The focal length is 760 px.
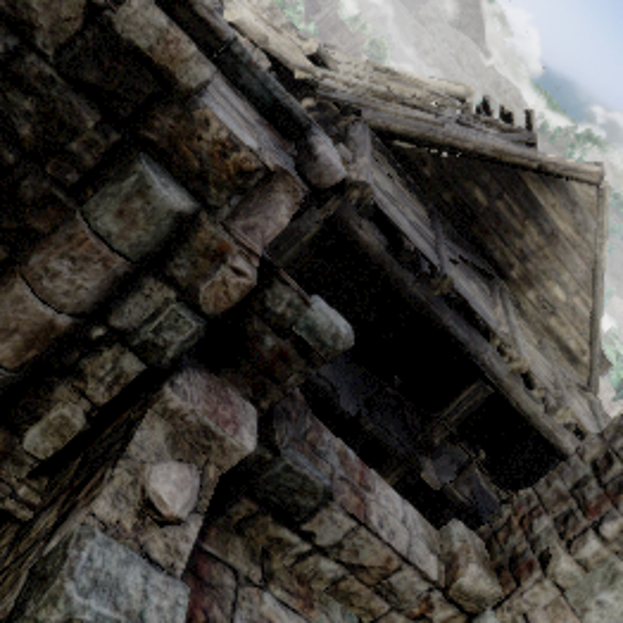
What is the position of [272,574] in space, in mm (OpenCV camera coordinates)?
(-311, 2407, 7070)

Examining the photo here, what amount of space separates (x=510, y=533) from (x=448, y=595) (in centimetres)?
111

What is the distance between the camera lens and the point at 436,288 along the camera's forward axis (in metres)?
12.8

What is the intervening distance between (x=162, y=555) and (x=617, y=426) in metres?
5.43

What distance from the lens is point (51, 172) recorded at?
4793 millimetres

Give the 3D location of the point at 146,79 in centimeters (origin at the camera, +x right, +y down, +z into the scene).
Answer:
(-90, -132, 461)

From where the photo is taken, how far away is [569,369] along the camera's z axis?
16702mm

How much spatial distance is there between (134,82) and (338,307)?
10.5m

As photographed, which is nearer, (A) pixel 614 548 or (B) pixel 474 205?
(A) pixel 614 548

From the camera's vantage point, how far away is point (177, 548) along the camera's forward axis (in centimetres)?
494

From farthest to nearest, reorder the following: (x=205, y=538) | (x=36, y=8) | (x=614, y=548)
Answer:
1. (x=614, y=548)
2. (x=205, y=538)
3. (x=36, y=8)

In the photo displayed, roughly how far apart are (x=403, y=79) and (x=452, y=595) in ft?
52.9

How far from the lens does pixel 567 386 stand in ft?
50.5

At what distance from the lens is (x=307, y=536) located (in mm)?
7277

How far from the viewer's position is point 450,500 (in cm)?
1468

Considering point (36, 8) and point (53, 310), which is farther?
point (53, 310)

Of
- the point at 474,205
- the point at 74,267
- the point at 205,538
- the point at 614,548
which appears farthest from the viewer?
the point at 474,205

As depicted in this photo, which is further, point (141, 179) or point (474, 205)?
point (474, 205)

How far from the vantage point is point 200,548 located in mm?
6536

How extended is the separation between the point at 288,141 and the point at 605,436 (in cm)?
479

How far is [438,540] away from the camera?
26.7 feet

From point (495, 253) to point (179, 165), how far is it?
11551 mm

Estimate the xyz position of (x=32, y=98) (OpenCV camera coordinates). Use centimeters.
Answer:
(-151, -119, 463)
